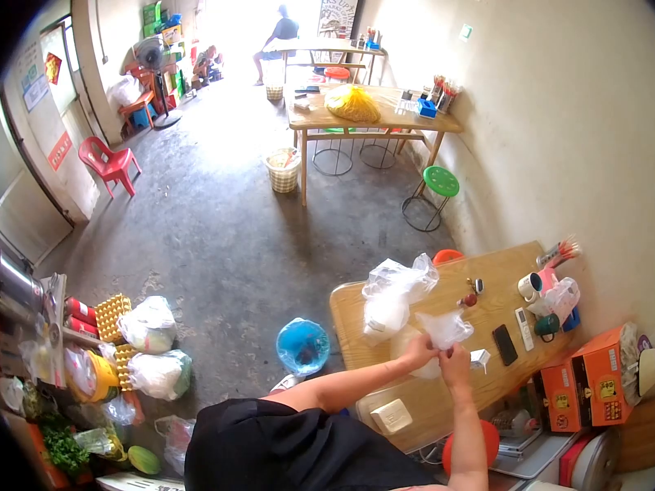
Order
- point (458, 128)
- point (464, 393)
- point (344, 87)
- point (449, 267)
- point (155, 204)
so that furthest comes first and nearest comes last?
1. point (155, 204)
2. point (458, 128)
3. point (344, 87)
4. point (449, 267)
5. point (464, 393)

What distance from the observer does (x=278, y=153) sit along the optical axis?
1.742 metres

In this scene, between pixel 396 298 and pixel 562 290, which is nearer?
pixel 396 298

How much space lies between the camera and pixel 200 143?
2.052m

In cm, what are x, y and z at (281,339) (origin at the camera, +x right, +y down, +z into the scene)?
(-22.6, 44.9, 113.5)

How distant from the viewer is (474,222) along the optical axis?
60.78 inches

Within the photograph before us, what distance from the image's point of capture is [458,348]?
19.56 inches

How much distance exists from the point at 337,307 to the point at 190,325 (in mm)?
1095

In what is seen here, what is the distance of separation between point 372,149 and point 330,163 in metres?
0.431

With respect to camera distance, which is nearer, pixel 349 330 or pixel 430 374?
pixel 430 374

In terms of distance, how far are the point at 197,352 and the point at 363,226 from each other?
1415 mm

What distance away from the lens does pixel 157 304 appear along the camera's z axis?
1282 millimetres

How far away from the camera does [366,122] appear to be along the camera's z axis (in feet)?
4.187

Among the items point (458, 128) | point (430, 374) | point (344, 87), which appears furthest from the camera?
point (458, 128)

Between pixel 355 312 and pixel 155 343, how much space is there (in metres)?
1.177

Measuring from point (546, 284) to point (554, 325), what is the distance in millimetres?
254

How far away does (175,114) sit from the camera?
6.988 feet

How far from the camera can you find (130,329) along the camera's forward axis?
1.019 meters

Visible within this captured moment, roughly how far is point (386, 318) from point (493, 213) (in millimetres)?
1165

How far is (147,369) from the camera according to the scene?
36.33 inches

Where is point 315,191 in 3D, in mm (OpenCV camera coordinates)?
(-95, -423, 1968)

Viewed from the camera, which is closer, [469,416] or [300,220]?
[469,416]

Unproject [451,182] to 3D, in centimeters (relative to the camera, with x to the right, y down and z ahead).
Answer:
(84.5, -43.8, 154.7)
